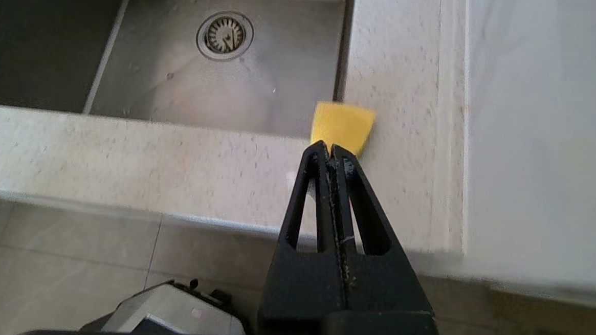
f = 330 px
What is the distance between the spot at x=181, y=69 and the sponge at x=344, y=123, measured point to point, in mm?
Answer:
I get 405 mm.
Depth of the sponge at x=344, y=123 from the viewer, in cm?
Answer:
It's roughly 35.1 cm from the lens.
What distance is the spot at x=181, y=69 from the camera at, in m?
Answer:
Around 0.621 m.
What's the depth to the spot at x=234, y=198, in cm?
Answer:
I'd estimate 34.6 cm.
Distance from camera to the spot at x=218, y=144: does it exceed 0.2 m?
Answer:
Yes
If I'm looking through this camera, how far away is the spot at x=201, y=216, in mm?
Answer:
343 mm or so.
